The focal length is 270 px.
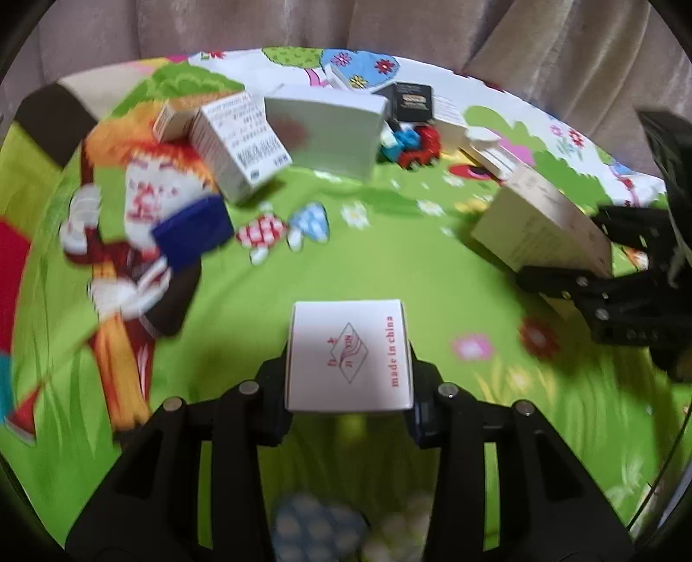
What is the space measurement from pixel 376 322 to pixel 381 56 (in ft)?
1.13

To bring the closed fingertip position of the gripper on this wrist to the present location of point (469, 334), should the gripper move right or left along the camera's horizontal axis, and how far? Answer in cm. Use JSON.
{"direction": "right", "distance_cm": 6.8}

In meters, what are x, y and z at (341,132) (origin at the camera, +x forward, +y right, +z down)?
(0.170, -0.006, -0.098)

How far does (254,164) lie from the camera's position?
149 mm

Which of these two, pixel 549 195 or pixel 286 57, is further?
pixel 286 57

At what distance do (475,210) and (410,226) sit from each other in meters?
0.07

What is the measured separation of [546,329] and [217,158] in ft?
0.81

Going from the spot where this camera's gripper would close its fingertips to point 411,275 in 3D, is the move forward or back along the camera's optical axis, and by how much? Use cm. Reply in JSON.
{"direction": "forward", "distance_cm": 2.5}

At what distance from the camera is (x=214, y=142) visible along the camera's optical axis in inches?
5.39

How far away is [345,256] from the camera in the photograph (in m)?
0.16

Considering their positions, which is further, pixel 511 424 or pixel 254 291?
pixel 254 291

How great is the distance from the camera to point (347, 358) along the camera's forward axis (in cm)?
8.3

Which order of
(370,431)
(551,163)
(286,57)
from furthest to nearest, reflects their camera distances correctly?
(551,163) > (286,57) > (370,431)

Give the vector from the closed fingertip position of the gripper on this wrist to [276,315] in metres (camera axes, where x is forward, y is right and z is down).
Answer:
(0.002, -0.038, -0.012)

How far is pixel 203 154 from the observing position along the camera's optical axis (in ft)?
0.49

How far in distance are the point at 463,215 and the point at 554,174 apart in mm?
233

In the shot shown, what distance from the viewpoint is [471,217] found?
0.20 metres

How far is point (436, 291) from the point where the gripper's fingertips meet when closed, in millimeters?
60

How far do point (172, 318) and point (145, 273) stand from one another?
39 millimetres

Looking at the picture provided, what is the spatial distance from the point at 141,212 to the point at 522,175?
0.24m

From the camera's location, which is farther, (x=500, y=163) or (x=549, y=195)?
(x=500, y=163)

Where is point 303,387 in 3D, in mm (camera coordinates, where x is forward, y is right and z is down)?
(78, -15, 37)

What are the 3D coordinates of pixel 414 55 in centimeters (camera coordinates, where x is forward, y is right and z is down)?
(26.2, 8.6, -28.7)

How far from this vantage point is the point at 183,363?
11.0 cm

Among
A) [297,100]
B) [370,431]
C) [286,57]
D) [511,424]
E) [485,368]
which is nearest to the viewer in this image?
[511,424]

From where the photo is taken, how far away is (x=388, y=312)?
91mm

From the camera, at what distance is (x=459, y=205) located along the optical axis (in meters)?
0.20
